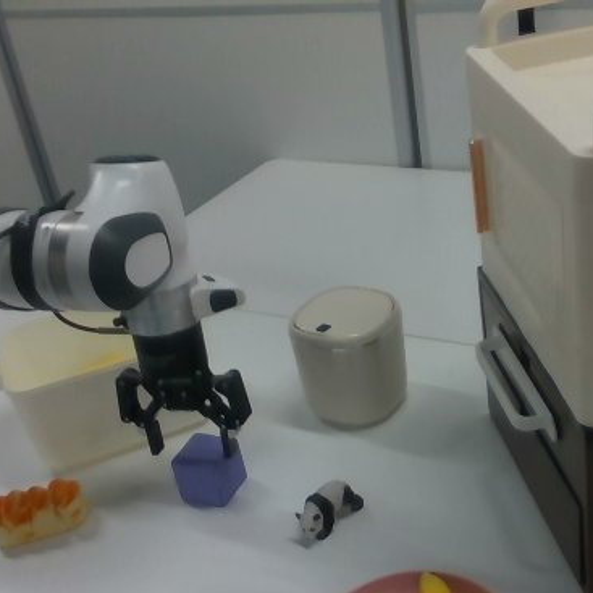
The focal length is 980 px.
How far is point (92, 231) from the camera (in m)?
0.898
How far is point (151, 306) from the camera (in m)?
1.009
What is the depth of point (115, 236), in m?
0.903
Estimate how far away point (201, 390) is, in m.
1.083
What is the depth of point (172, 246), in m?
0.995
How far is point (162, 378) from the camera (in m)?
1.055
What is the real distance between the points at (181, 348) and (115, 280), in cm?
15.5
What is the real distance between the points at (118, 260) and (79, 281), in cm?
4.0
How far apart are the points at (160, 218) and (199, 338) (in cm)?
14.7
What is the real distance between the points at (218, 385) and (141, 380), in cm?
9.4
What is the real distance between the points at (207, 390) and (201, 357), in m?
0.038
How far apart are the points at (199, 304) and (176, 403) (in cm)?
12.7
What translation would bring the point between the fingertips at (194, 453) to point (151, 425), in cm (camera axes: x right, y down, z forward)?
-4.8, -3.2, -1.0
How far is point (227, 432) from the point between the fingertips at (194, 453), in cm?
6.1
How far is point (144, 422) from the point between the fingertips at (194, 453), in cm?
6.8
